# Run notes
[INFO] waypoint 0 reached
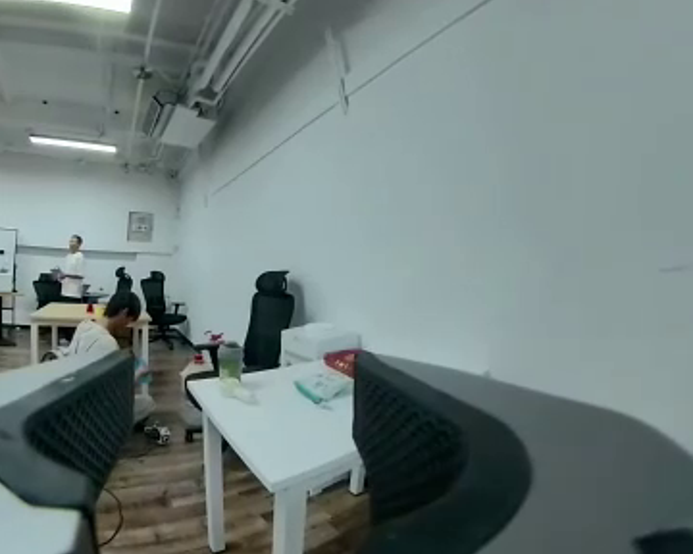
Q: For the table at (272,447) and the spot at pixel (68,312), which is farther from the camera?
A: The spot at pixel (68,312)
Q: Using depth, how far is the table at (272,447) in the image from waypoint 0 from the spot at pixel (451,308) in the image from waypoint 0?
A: 0.90 m
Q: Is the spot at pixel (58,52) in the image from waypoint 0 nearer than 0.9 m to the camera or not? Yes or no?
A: No
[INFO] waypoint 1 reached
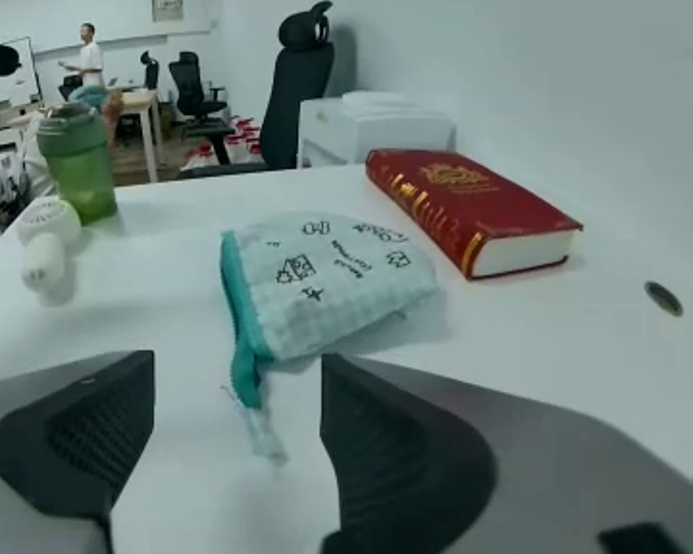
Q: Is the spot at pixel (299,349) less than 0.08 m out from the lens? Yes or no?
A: No
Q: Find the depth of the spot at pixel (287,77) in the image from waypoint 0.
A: 2.09 m
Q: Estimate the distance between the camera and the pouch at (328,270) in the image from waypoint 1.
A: 0.23 m
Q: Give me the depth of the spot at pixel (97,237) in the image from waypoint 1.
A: 0.25 m
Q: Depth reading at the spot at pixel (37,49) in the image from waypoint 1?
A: 1.75 m
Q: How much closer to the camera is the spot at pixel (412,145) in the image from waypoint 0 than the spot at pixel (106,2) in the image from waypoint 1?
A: 0.65 m
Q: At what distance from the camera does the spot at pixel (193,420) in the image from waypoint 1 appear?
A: 0.16 m
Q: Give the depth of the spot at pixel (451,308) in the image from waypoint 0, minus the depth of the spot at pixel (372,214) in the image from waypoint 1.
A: 0.88 m
